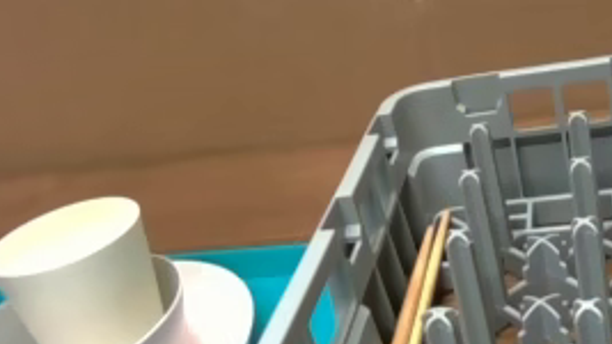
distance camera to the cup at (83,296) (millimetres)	388
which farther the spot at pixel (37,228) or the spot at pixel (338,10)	spot at pixel (338,10)
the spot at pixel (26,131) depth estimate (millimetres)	789
